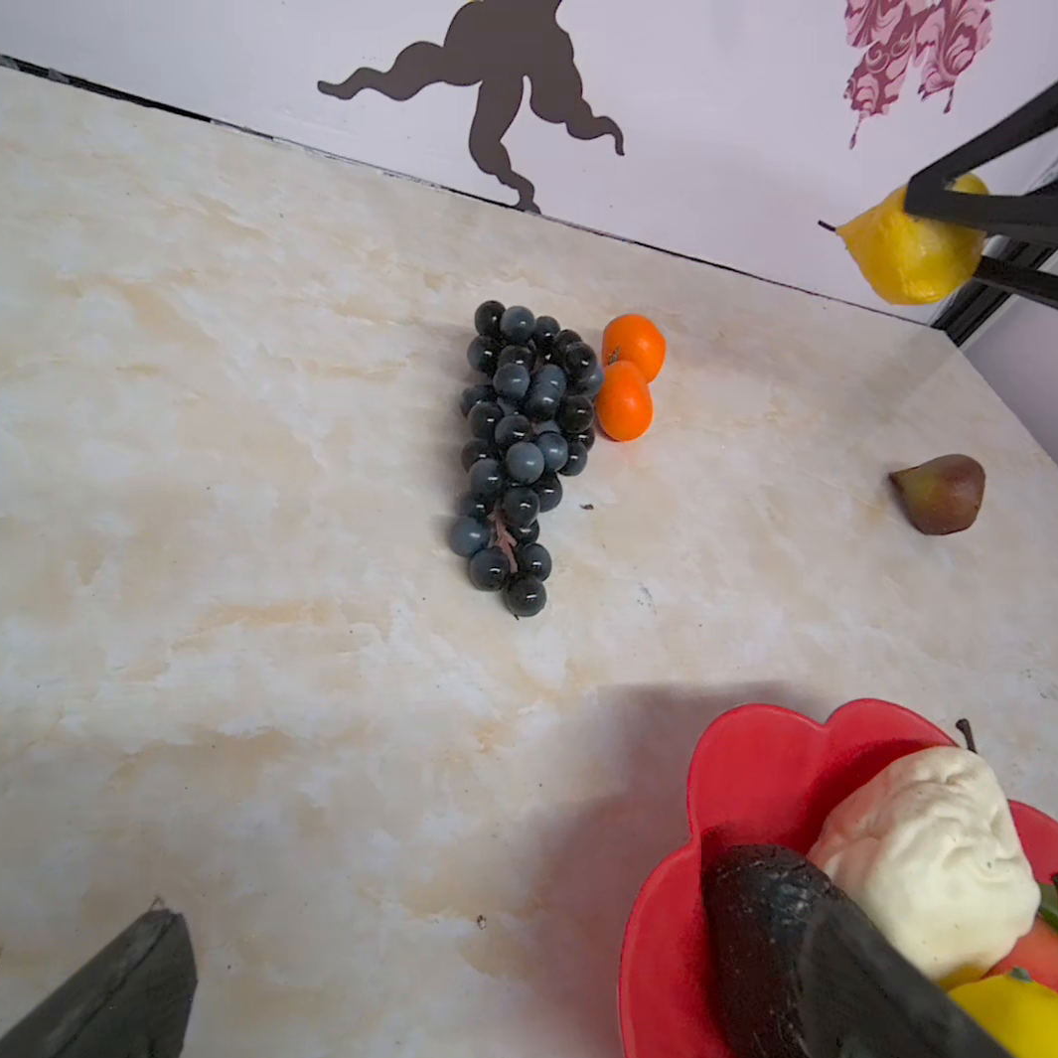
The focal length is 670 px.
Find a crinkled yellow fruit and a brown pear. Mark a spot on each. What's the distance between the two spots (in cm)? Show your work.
Crinkled yellow fruit: pixel (912, 254), depth: about 30.3 cm
Brown pear: pixel (939, 490), depth: about 45.7 cm
Gap across the image: about 14.3 cm
Depth gap = 45.7 - 30.3 = 15.4 cm
Distance = sqrt(gap across the image^2 + depth gap^2) = sqrt(14.3^2 + 15.4^2) = 21.0 cm
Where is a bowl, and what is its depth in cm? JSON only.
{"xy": [773, 763], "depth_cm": 26.3}
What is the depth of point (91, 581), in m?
0.243
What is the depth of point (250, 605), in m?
0.261
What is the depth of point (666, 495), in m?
0.398
